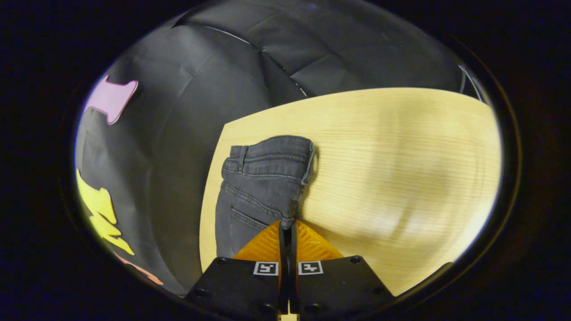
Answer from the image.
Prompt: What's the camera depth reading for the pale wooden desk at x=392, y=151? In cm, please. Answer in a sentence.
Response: From the lens, the pale wooden desk at x=392, y=151 is about 9.8 cm away.

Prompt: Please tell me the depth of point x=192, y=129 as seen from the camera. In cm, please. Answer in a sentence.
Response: Measured from the camera, point x=192, y=129 is 39.1 cm away.

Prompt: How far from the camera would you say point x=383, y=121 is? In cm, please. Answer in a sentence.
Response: The range from the camera to point x=383, y=121 is 10.8 cm.

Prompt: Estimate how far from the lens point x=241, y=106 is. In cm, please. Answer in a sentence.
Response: The z-distance from the camera to point x=241, y=106 is 48.5 cm.

